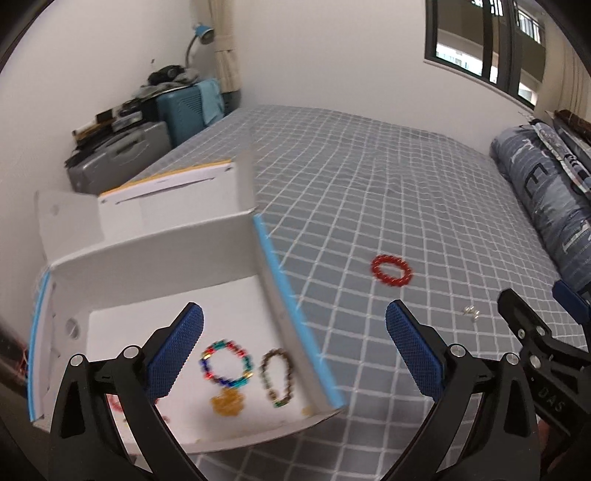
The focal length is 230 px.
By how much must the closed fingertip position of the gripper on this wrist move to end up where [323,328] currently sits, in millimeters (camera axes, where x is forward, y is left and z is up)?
(156, -40, -78)

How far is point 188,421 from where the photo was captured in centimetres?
18.4

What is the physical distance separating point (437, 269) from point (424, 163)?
55.3 cm

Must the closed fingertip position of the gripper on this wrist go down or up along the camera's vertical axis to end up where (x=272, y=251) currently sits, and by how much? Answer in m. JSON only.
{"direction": "up", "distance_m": 0.026}

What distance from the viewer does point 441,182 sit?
0.645 m

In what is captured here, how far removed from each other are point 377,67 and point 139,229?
1.138 meters

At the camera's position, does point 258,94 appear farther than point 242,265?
Yes

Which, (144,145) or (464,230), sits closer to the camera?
(464,230)

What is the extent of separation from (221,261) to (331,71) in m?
1.065

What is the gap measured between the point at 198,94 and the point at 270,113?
1.227 ft

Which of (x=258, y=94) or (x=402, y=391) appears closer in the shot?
(x=402, y=391)

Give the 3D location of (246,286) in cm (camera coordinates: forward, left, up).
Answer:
(33.1, 7.0, -6.4)

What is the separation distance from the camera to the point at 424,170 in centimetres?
69.6

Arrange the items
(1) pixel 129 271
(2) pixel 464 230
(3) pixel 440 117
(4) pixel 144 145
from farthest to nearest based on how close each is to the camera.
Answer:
(3) pixel 440 117 → (4) pixel 144 145 → (2) pixel 464 230 → (1) pixel 129 271

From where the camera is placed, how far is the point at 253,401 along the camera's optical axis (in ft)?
0.701

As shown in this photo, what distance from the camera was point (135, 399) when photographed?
42 mm

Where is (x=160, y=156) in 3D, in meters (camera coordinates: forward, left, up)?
(0.793, 0.563, 0.365)

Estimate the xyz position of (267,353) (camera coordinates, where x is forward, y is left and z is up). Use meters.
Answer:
(0.256, 0.032, -0.136)

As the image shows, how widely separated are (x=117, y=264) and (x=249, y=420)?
10.02 inches

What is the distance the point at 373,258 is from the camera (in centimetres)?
38.8

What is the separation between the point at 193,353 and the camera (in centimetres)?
25.0

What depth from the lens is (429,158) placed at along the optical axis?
29.43 inches

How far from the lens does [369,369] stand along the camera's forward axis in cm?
24.2

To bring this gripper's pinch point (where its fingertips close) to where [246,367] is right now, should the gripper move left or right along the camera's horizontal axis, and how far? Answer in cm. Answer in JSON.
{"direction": "left", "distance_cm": 5.6}

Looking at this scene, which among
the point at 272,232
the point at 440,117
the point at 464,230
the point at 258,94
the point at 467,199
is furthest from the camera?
the point at 258,94

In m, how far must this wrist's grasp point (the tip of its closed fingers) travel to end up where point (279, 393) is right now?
0.169

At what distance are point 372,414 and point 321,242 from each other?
0.297 meters
